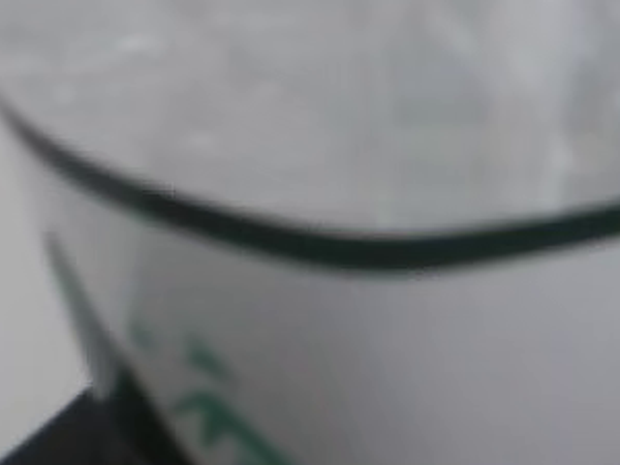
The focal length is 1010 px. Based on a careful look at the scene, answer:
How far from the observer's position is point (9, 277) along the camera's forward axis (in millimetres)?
459

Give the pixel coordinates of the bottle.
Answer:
[441,370]

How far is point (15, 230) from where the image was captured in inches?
18.30

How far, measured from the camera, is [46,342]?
0.45m

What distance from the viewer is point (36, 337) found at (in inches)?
17.62
